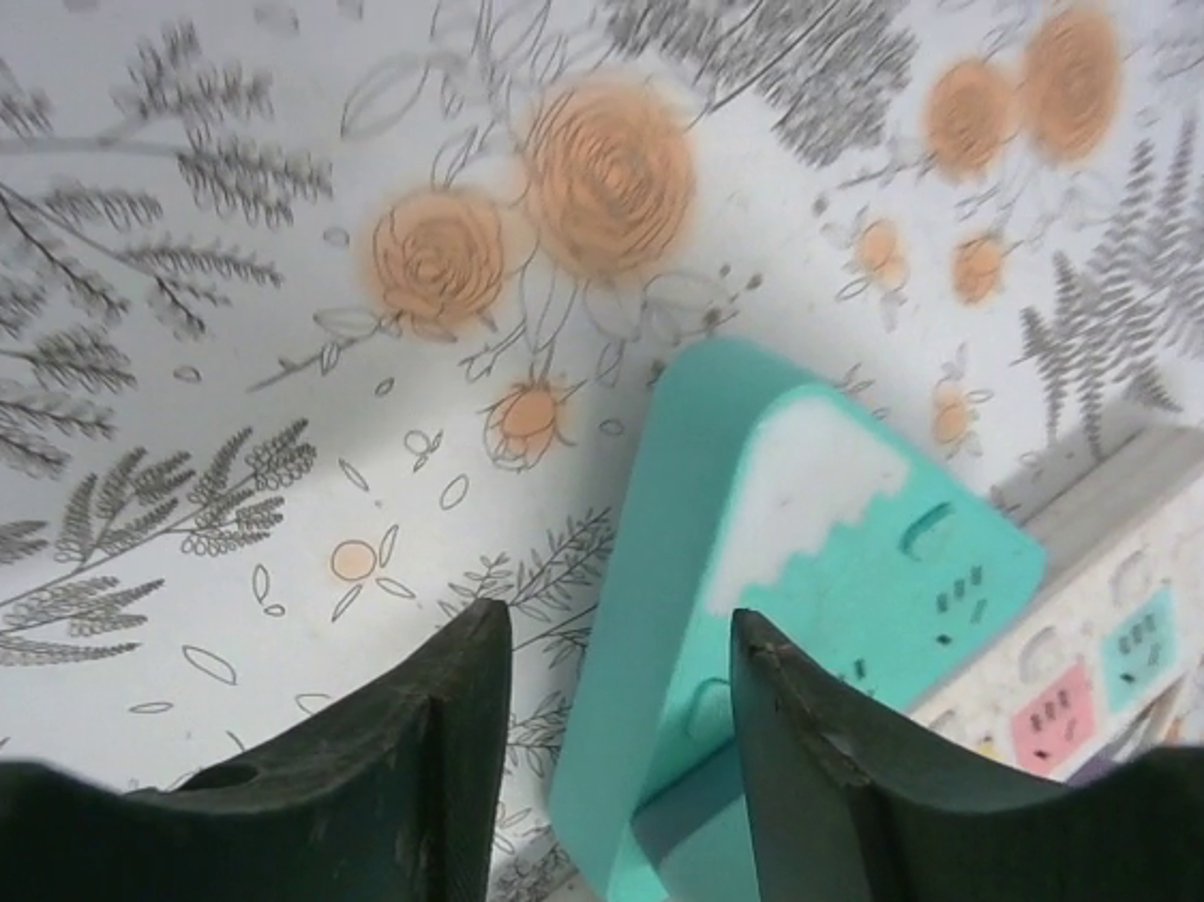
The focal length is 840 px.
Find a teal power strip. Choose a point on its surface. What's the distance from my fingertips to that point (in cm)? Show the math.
Where the fingertips would meet: at (618, 622), depth ≈ 14.9 cm
Teal power strip: at (778, 504), depth ≈ 16.6 cm
Forward = object depth - fingertip depth = 16.6 - 14.9 = 1.7 cm
Right of the fingertips ≈ 3.2 cm
Down from the fingertips ≈ -2.1 cm
Distance = √(forward² + right² + down²) = √(1.7² + 3.2² + (-2.1)²) = 4.2 cm
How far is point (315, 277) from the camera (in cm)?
16.0
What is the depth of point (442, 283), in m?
0.171
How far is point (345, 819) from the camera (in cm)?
6.6
